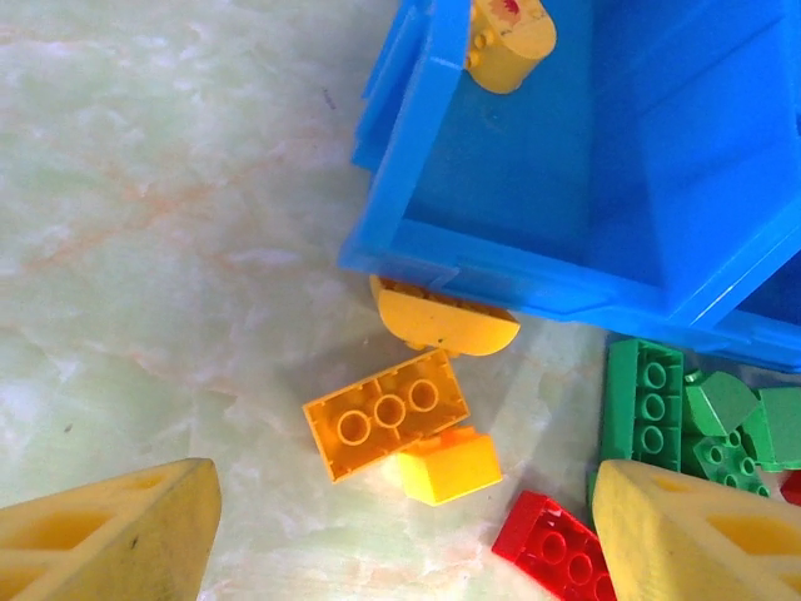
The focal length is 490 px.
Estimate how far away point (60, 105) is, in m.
0.20
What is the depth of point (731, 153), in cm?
19.8
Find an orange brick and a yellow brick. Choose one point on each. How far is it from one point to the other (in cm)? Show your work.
Orange brick: pixel (384, 413), depth ≈ 20.2 cm
Yellow brick: pixel (447, 462), depth ≈ 19.2 cm
Gap in the image plane ≈ 3.0 cm
Depth gap = 20.2 − 19.2 = 1.0 cm
Distance = √(gap in the image plane² + depth gap²) = √(3.0² + 1.0²) = 3.2 cm
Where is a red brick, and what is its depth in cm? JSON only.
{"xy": [552, 544], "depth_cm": 21.4}
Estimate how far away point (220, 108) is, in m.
0.22
